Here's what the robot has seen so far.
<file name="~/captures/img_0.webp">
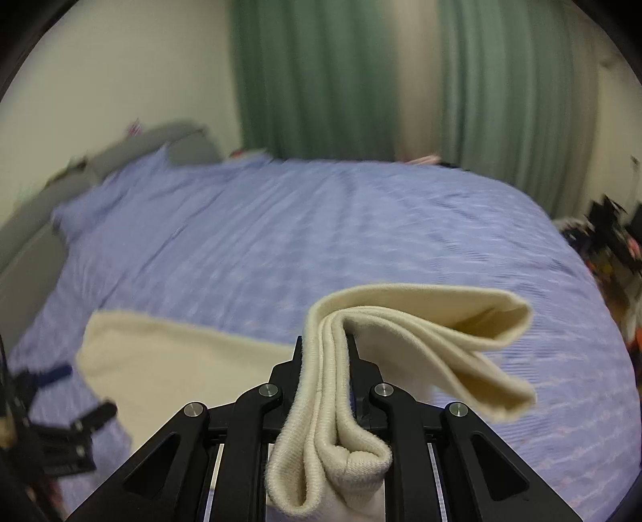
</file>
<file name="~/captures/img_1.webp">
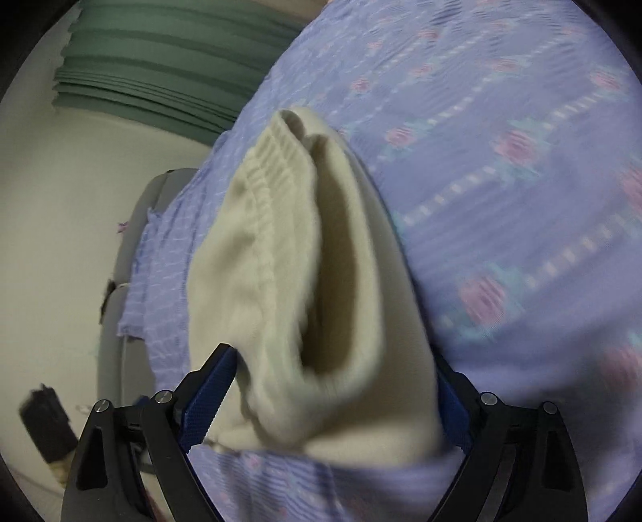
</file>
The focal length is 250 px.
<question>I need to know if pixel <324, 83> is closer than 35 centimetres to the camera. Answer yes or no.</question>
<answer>Yes.</answer>
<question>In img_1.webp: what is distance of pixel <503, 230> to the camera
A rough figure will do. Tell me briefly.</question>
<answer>Somewhere near 6 centimetres.</answer>
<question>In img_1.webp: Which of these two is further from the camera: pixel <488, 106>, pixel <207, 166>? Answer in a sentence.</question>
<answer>The farther one is pixel <207, 166>.</answer>
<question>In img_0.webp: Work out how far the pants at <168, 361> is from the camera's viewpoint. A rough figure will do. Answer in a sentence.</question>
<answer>The camera is 35 centimetres from the pants at <168, 361>.</answer>
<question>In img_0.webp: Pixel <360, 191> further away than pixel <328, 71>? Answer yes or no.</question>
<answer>No.</answer>
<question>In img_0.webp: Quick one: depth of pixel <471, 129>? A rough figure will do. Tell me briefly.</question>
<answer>Looks like 139 centimetres.</answer>
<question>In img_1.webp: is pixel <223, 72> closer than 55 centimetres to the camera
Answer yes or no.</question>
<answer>No.</answer>
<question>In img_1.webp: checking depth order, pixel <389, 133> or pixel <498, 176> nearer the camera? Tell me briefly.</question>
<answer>Pixel <498, 176>, it seems.</answer>
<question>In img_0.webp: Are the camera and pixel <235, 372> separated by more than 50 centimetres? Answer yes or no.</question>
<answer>No.</answer>
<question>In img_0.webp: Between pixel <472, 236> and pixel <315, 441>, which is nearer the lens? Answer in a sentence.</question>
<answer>Pixel <315, 441> is closer to the camera.</answer>
